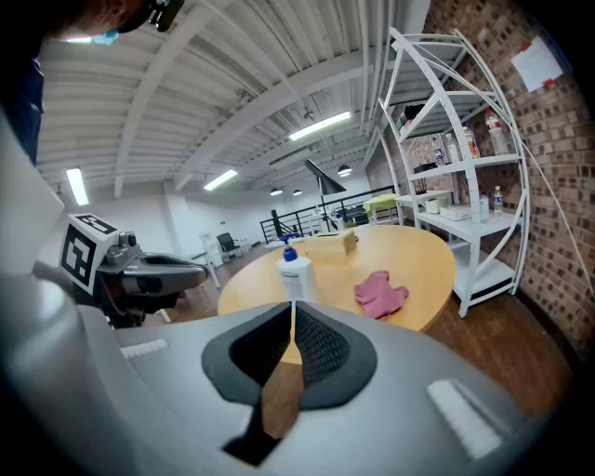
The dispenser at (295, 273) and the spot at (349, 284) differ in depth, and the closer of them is the dispenser at (295, 273).
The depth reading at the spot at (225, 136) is 2111 mm.
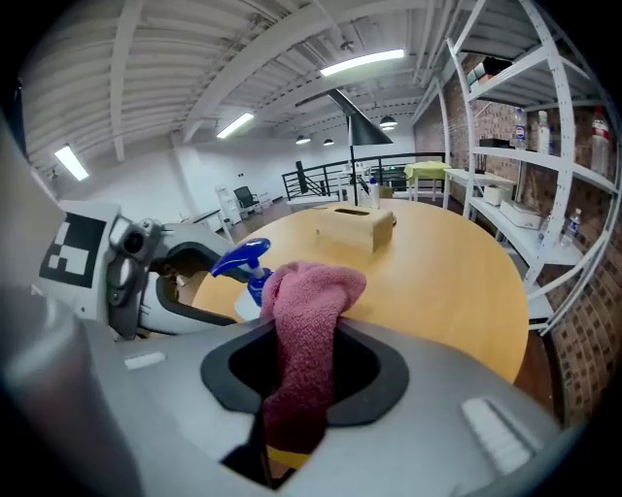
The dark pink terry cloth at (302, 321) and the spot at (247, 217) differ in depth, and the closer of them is the dark pink terry cloth at (302, 321).
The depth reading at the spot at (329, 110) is 3844 mm.
